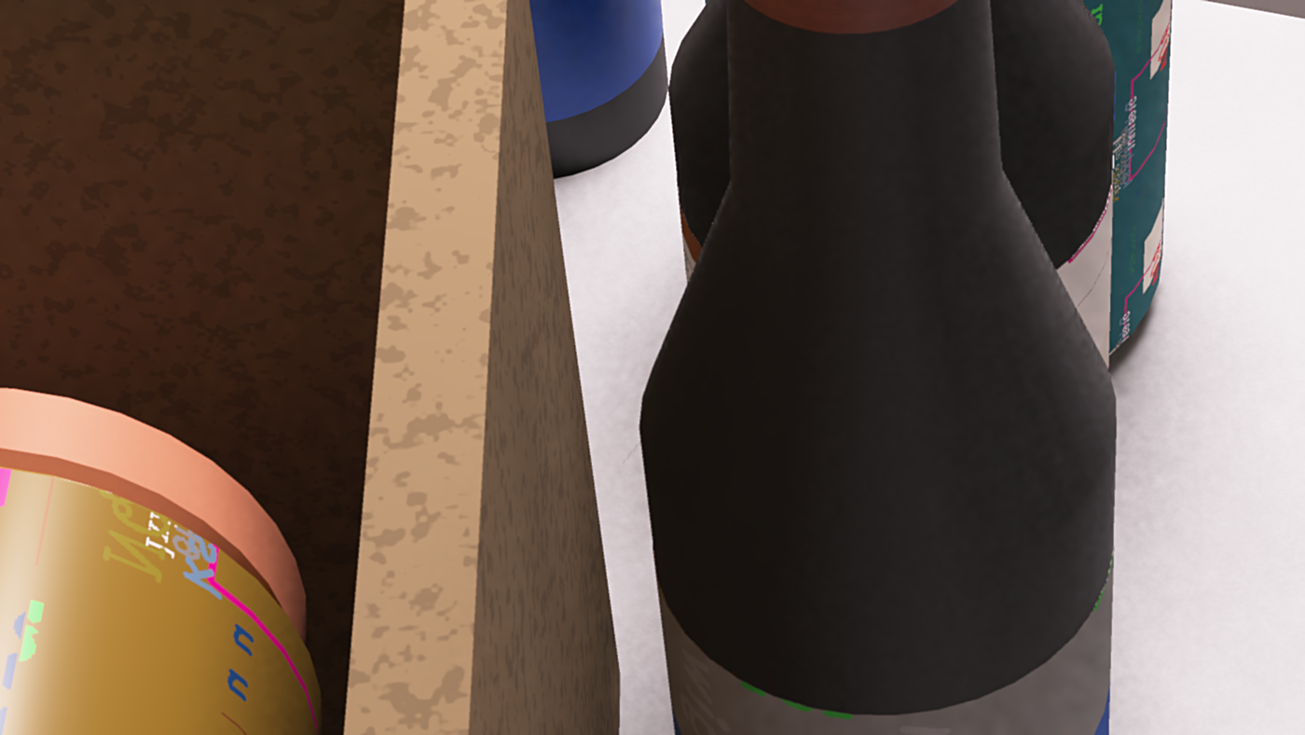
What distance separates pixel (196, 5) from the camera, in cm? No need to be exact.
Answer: Estimated at 46 centimeters.
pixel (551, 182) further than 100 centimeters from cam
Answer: No
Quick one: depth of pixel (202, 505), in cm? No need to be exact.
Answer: Around 46 centimeters.
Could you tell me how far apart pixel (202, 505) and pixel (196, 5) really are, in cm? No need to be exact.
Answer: It comes to 7 centimeters.
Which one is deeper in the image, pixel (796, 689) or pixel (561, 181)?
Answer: Pixel (561, 181) is further away.
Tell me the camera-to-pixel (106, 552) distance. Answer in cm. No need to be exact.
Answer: That's 44 centimeters.
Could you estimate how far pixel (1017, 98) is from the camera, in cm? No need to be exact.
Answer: It's 48 centimeters away.
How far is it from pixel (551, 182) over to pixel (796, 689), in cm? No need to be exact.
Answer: It's about 10 centimeters.
